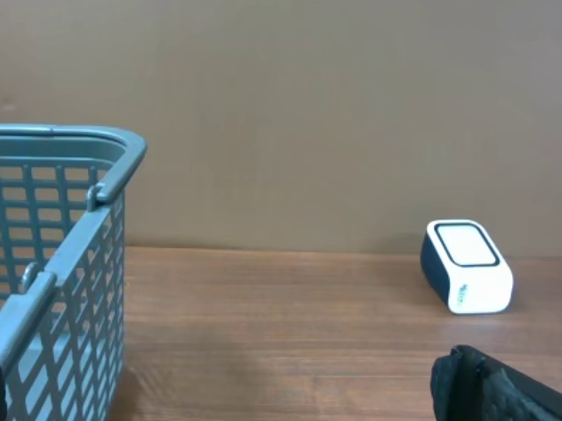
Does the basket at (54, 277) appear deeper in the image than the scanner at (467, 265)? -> no
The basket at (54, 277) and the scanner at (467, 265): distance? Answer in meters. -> 0.578 m
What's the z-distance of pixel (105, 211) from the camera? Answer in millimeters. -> 288 mm
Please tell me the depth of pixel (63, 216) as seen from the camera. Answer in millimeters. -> 458 mm
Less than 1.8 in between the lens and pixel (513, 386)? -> no
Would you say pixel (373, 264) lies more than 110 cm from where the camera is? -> no
